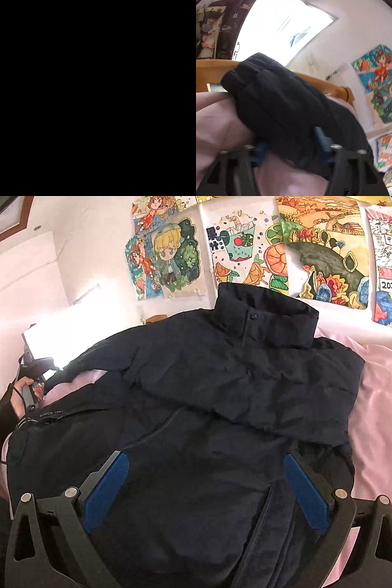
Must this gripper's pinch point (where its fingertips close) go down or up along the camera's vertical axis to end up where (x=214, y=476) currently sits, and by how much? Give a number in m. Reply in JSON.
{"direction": "down", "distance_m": 0.049}

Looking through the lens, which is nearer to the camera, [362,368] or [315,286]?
[362,368]

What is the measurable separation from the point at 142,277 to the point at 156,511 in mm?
982

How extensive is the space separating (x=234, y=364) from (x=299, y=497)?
284mm

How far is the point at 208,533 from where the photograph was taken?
118 mm

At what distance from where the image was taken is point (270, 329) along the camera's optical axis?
0.37m

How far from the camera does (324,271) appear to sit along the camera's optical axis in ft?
1.11

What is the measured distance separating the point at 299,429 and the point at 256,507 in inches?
5.04

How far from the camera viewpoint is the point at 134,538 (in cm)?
11.8

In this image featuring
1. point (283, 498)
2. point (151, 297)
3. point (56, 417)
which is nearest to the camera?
point (283, 498)

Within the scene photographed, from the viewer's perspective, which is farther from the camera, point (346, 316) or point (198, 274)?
point (198, 274)

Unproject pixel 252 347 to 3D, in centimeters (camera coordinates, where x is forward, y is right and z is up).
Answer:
(38.9, 12.3, 9.8)

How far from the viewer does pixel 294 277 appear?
1.360ft

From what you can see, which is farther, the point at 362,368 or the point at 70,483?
the point at 362,368

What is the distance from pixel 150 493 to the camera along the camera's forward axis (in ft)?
0.53

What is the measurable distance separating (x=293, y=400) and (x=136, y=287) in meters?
0.98

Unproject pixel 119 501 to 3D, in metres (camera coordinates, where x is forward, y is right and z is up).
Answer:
(0.155, -0.081, -0.111)

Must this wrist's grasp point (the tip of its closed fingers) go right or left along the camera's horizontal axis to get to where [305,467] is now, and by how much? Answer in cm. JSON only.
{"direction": "right", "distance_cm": 5.1}

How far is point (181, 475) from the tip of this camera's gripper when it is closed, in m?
0.08

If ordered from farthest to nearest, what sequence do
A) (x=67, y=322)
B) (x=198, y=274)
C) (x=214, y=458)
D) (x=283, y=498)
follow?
(x=67, y=322), (x=198, y=274), (x=214, y=458), (x=283, y=498)

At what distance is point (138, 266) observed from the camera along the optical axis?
759 mm

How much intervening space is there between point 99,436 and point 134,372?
0.706 ft

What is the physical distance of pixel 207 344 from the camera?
43.7 centimetres

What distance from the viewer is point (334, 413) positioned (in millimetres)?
216

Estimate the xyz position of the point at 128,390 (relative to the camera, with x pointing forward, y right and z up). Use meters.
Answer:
(0.383, -0.146, 0.004)

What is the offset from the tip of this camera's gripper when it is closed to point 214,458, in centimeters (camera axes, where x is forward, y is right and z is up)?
(8.7, 1.5, -3.9)

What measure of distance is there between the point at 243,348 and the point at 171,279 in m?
0.54
